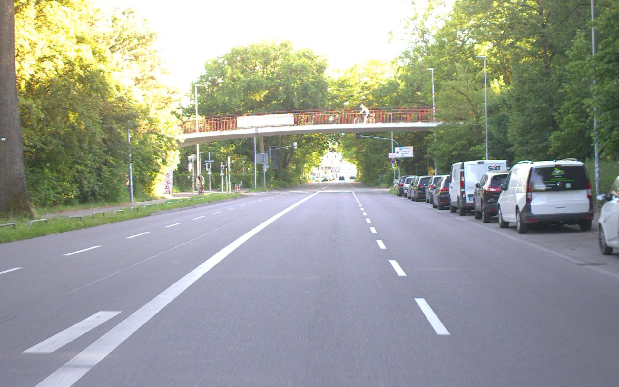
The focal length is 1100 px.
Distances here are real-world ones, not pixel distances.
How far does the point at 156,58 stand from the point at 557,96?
125 ft

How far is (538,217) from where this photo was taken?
27111 mm

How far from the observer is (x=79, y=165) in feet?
174

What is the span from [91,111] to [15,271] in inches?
1271

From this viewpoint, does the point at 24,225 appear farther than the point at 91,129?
No

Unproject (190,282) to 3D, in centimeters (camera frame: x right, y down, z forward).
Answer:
(-161, 127, 1526)

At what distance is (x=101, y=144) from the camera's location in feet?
183

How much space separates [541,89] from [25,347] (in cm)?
4221

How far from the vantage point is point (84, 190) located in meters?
53.4

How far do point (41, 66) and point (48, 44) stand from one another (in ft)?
6.25

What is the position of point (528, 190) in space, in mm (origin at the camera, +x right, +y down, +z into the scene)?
(5588, 33, 27903)

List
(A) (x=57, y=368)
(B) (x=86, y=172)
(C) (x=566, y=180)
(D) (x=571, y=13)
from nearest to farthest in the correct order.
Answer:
(A) (x=57, y=368)
(C) (x=566, y=180)
(D) (x=571, y=13)
(B) (x=86, y=172)

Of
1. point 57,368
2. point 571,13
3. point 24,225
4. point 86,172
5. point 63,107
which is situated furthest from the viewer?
point 86,172

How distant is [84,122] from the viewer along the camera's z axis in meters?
51.1

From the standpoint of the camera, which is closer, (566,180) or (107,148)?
(566,180)

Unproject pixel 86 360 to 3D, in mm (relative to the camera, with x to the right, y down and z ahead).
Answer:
(-1812, 1388, 9054)

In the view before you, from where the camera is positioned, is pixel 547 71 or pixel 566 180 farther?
pixel 547 71

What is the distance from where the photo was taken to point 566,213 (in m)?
27.1

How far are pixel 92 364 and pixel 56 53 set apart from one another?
4122 centimetres

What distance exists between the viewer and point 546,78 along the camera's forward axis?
49.5 meters

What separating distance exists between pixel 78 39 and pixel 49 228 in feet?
66.7

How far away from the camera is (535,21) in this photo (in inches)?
1966

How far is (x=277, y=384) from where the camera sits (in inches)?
314
